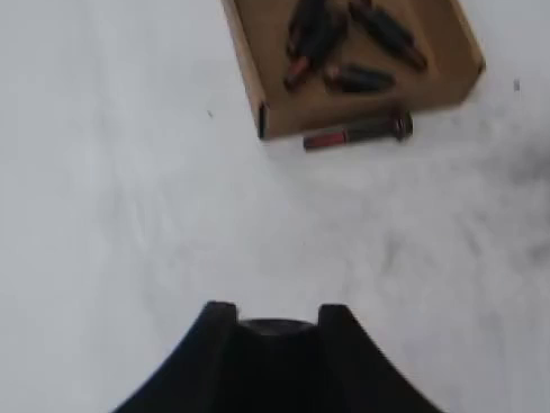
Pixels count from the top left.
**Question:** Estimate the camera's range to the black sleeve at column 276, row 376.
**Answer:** 0.105 m

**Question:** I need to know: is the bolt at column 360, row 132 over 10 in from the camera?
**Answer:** yes

